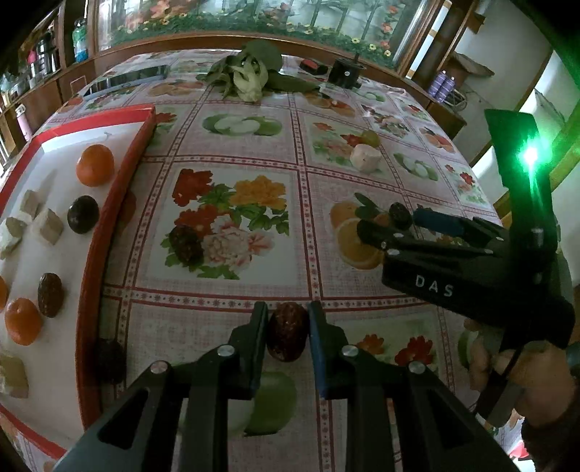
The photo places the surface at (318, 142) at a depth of 219 mm.
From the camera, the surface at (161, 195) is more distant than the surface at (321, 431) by 49 mm.
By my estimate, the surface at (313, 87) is 297 mm from the camera.
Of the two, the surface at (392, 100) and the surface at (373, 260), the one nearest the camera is the surface at (373, 260).
